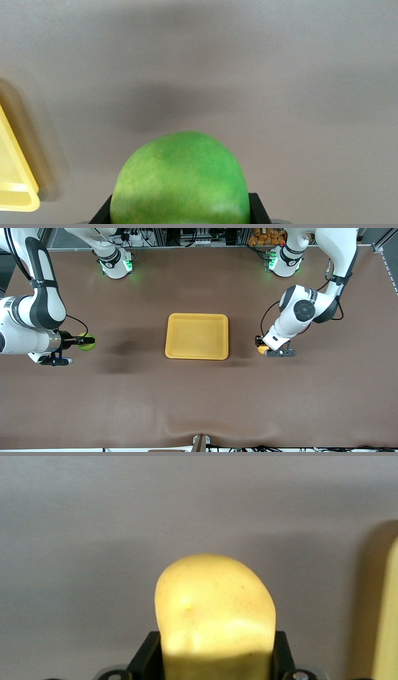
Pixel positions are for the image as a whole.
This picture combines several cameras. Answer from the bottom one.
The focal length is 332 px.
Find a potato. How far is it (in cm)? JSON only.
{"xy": [214, 615], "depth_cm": 13.3}
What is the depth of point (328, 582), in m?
0.288
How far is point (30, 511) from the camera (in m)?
0.260
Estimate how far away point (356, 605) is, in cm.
29.3
